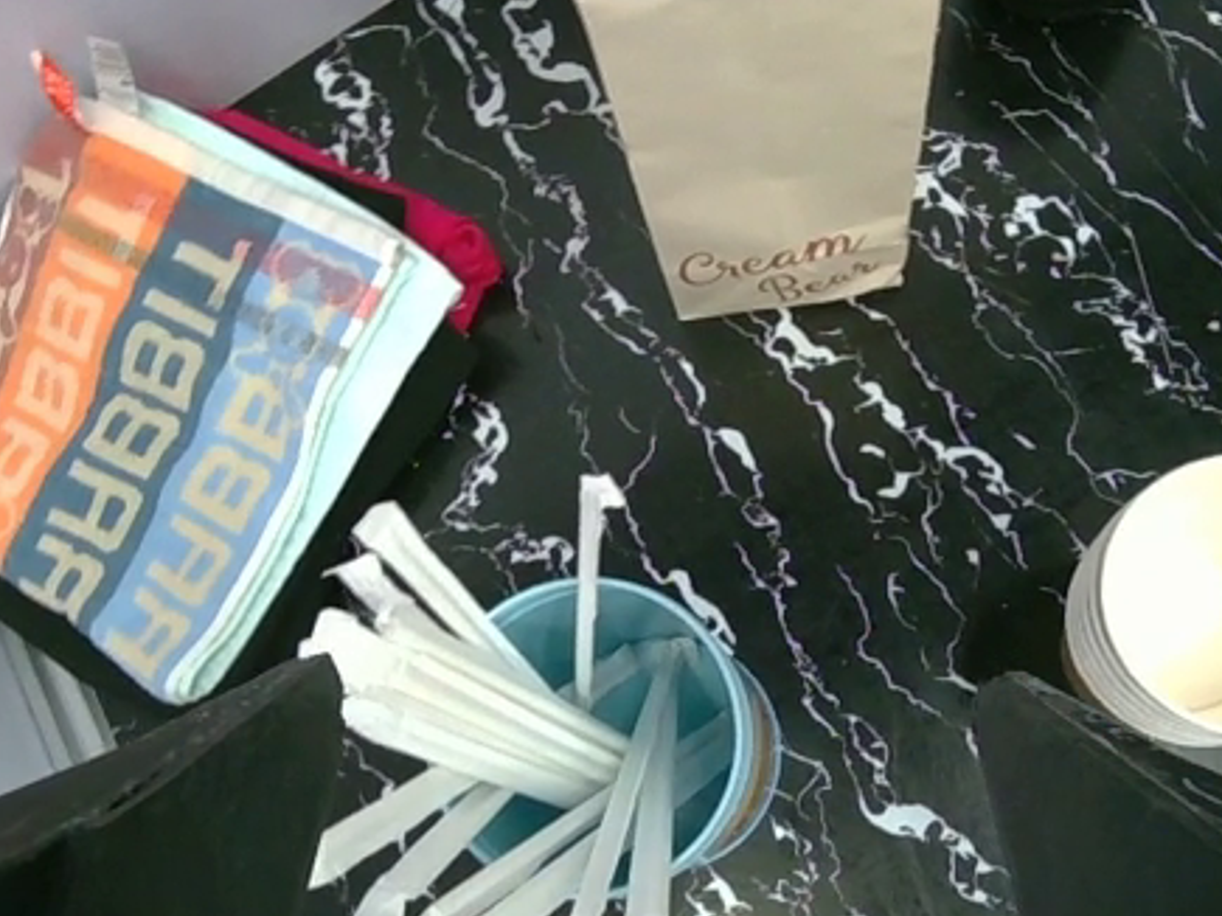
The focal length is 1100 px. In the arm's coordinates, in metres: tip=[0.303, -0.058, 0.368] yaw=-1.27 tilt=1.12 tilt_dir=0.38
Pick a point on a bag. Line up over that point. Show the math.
Bag: pixel (759, 1)
Where the gripper would land: (807, 792)
Error right in the image ≈ 0.002 m
Error up in the image ≈ 0.230 m
Image right, in the arm's axes = (cos(yaw), sin(yaw)) = (cos(-1.27), sin(-1.27)) = (0.296, -0.955)
Image up, in the arm's axes = (-sin(yaw), cos(yaw)) = (0.955, 0.296)
Move = error right × image right + error up × image up = 0.002 × (0.296, -0.955) + 0.230 × (0.955, 0.296) = (0.220, 0.066) m
Goal = tip + move = (0.303, -0.058) + (0.220, 0.066) = (0.523, 0.008) m
Distance to move = √(0.220² + 0.066²) = 0.230 m
Lined up to begin with (within 0.02 m)? 0.230 ≥ 0.02, so no
